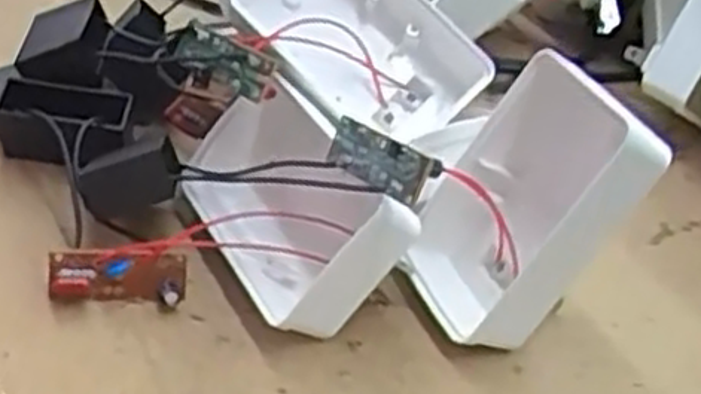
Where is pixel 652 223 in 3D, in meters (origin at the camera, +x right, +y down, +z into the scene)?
(0.122, 0.011, 0.434)

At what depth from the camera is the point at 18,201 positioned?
385 millimetres

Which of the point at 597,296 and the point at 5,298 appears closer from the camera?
the point at 5,298

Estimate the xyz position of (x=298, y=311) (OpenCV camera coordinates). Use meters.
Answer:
(-0.016, 0.036, 0.330)

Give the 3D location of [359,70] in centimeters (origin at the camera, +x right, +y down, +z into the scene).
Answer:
(0.3, -4.8, 39.7)

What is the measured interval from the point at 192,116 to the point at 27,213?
7.1cm

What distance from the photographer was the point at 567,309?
0.378 m

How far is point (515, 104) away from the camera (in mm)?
357

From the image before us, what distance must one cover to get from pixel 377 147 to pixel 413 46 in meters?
0.091

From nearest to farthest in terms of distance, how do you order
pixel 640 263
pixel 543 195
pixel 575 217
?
pixel 575 217, pixel 543 195, pixel 640 263

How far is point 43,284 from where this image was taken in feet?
1.135

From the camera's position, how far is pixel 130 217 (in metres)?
0.356

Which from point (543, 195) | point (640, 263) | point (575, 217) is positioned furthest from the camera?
point (640, 263)

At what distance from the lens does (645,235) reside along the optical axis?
1.407 ft

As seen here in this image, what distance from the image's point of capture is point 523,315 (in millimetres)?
345

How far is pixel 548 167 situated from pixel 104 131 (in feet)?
0.525

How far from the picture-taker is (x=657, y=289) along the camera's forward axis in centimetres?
40.3

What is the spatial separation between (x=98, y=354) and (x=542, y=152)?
0.158 m

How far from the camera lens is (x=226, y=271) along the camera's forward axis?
0.352 metres

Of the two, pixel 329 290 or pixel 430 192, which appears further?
pixel 430 192

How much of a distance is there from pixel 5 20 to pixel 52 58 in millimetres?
144

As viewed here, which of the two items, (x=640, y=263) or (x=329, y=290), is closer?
(x=329, y=290)

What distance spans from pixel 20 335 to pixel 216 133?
11.1cm
